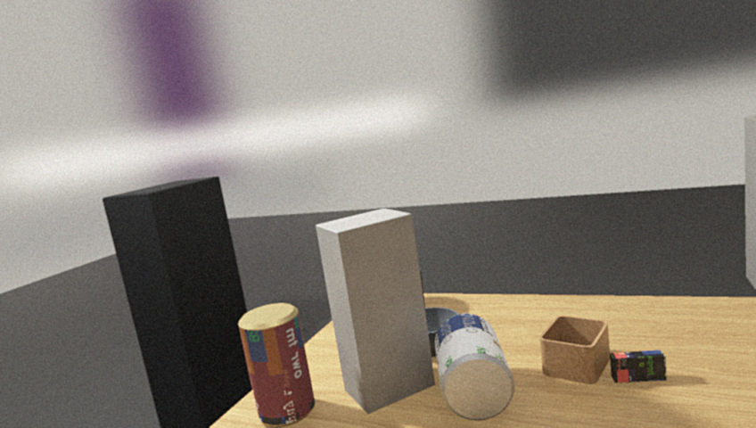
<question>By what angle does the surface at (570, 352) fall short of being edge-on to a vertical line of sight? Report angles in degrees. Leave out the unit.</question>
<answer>0</answer>
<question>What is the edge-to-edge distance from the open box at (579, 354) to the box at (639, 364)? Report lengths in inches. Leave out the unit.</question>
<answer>0.4</answer>
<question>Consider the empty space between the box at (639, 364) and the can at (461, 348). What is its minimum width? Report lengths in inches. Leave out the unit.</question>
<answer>4.4</answer>
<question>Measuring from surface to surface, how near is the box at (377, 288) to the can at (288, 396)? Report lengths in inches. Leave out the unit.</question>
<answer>1.5</answer>
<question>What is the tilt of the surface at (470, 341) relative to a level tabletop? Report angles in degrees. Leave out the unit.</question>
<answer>1</answer>
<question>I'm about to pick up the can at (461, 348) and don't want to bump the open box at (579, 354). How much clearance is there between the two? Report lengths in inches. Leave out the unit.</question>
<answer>1.8</answer>
